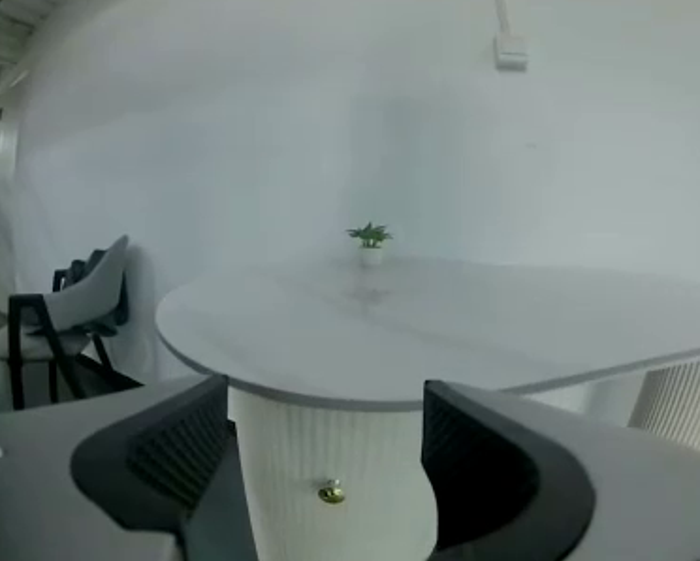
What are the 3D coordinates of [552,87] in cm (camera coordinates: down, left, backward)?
(-49.3, -55.9, -57.4)

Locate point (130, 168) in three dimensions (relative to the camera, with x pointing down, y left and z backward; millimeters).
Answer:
(-435, 887, -892)

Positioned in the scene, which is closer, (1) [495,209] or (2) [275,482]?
(2) [275,482]

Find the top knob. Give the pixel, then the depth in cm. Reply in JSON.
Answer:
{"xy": [330, 490], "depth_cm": 26.3}

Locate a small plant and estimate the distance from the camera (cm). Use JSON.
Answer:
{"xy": [371, 234], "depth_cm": 61.4}

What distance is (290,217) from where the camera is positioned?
0.789 meters

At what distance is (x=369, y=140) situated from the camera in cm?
70.2

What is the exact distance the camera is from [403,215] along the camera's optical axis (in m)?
0.725

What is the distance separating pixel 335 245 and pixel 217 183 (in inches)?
17.65

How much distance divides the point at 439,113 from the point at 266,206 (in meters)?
0.555

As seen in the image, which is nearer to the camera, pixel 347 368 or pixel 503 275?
pixel 347 368

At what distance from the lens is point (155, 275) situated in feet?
3.104

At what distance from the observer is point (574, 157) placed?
0.603 meters

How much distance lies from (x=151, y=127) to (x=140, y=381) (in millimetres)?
1111

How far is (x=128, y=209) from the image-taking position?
926 millimetres

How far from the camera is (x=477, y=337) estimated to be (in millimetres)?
250

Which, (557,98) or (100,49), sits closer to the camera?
(557,98)

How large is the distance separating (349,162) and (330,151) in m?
0.064

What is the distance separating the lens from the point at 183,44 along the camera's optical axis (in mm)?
747
